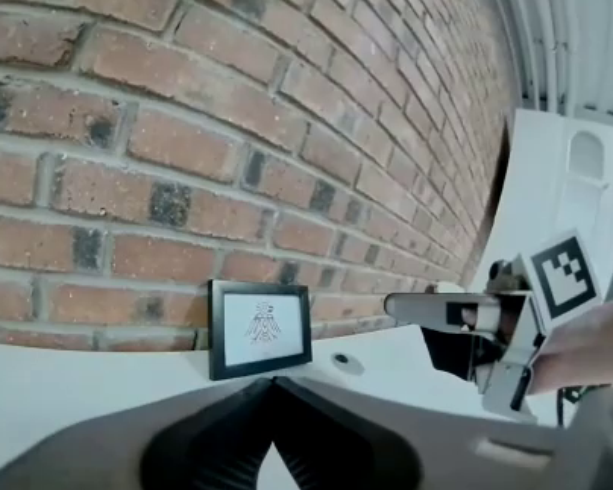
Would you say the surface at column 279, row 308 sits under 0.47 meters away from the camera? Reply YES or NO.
YES
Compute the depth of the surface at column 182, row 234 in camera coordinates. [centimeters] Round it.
I'd estimate 21 centimeters.
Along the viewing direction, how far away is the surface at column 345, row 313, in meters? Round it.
0.46 meters.
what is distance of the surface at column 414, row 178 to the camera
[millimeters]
478 millimeters, roughly.
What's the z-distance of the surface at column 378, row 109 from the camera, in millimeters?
It's about 346 millimeters away.
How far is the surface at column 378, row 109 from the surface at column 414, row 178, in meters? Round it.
About 0.19 meters apart.
